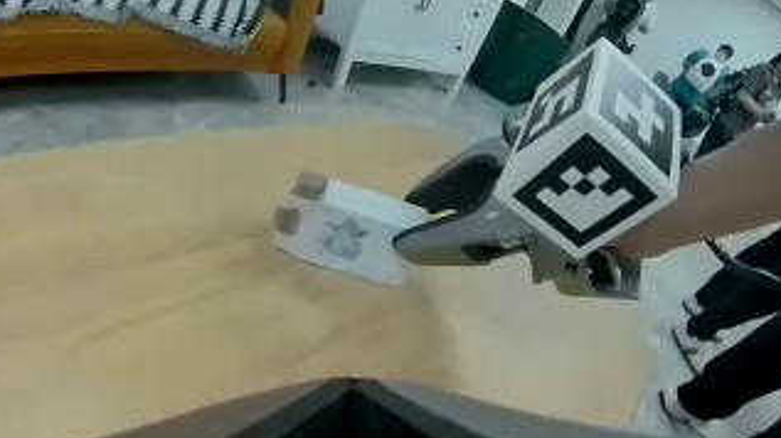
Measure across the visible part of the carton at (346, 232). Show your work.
True span: about 7.3 cm
Edge pixels: (336, 268), (359, 188)
Span in the image = sqrt((359 - 336)^2 + (268 - 188)^2) = 83 px
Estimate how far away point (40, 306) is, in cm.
20.7
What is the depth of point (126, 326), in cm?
22.3
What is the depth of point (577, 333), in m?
0.359
